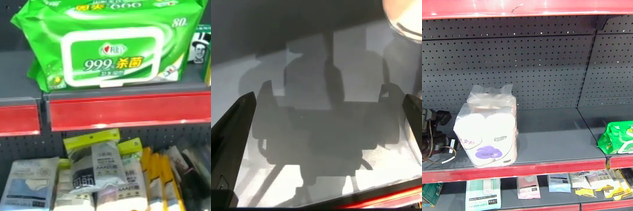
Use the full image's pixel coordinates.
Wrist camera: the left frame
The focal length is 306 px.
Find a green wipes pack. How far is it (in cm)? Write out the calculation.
Position in the image: (106, 35)
Edges: (30, 45), (193, 32)
Apparent size = √((193 − 30)² + (45 − 32)²) = 164 px
Real size ≈ 19.1 cm
Depth = focal length × real size / apparent size = 306 × 19.1 / 164 = 35.6 cm
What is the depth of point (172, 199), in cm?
76.8
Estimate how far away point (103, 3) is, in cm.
35.5
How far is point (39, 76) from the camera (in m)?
0.414
